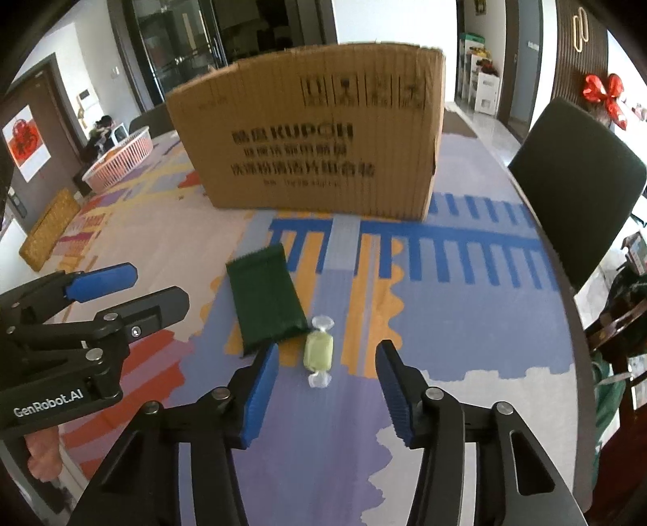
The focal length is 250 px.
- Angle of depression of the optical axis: 51°
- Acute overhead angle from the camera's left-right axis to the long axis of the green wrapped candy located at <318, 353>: 84°
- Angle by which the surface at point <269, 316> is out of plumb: 86°
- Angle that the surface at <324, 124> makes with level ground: 87°
